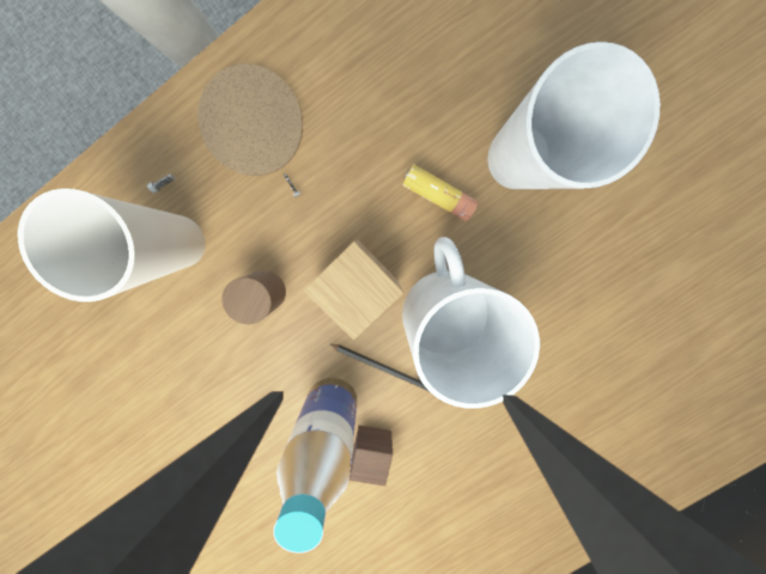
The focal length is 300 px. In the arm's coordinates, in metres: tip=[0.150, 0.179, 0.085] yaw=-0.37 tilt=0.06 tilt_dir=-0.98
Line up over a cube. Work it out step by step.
Cube: pixel (354, 289)
Where the gripper would land: (383, 306)
Error right in the image: about -0.025 m
Error up in the image: about 0.029 m
Image right, in the arm's axes = (cos(yaw), sin(yaw)) = (cos(-0.37), sin(-0.37)) = (0.932, -0.362)
Image up, in the arm's axes = (-sin(yaw), cos(yaw)) = (0.362, 0.932)
Move = error right * image right + error up * image up = -0.025 * (0.932, -0.362) + 0.029 * (0.362, 0.932) = (-0.013, 0.036) m
Target = tip + move = (0.150, 0.179) + (-0.013, 0.036) = (0.137, 0.215) m
Distance to move = sqrt((-0.013)^2 + 0.036^2) = 0.038 m
Already lined up (within 0.02 m)? 0.038 >= 0.02, so no
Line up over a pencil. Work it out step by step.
Pencil: pixel (380, 366)
Where the gripper would land: (383, 306)
Error right in the image: about -0.003 m
Error up in the image: about -0.063 m
Image right, in the arm's axes = (cos(yaw), sin(yaw)) = (cos(-0.37), sin(-0.37)) = (0.932, -0.362)
Image up, in the arm's axes = (-sin(yaw), cos(yaw)) = (0.362, 0.932)
Move = error right * image right + error up * image up = -0.003 * (0.932, -0.362) + (-0.063) * (0.362, 0.932) = (-0.026, -0.058) m
Target = tip + move = (0.150, 0.179) + (-0.026, -0.058) = (0.124, 0.121) m
Distance to move = sqrt((-0.026)^2 + (-0.058)^2) = 0.064 m
Already lined up (within 0.02 m)? 0.064 >= 0.02, so no
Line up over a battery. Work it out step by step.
Battery: pixel (439, 193)
Where the gripper would land: (383, 306)
Error right in the image: about 0.050 m
Error up in the image: about 0.112 m
Image right, in the arm's axes = (cos(yaw), sin(yaw)) = (cos(-0.37), sin(-0.37)) = (0.932, -0.362)
Image up, in the arm's axes = (-sin(yaw), cos(yaw)) = (0.362, 0.932)
Move = error right * image right + error up * image up = 0.050 * (0.932, -0.362) + 0.112 * (0.362, 0.932) = (0.087, 0.086) m
Target = tip + move = (0.150, 0.179) + (0.087, 0.086) = (0.237, 0.265) m
Distance to move = sqrt(0.087^2 + 0.086^2) = 0.122 m
Already lined up (within 0.02 m)? 0.122 >= 0.02, so no
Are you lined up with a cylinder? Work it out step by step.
Cylinder: pixel (253, 297)
Where the gripper would land: (383, 306)
Error right in the image: about -0.115 m
Error up in the image: about 0.019 m
Image right, in the arm's axes = (cos(yaw), sin(yaw)) = (cos(-0.37), sin(-0.37)) = (0.932, -0.362)
Image up, in the arm's axes = (-sin(yaw), cos(yaw)) = (0.362, 0.932)
Move = error right * image right + error up * image up = -0.115 * (0.932, -0.362) + 0.019 * (0.362, 0.932) = (-0.100, 0.059) m
Target = tip + move = (0.150, 0.179) + (-0.100, 0.059) = (0.050, 0.238) m
Distance to move = sqrt((-0.100)^2 + 0.059^2) = 0.116 m
Lined up (within 0.02 m)? 0.116 >= 0.02, so no
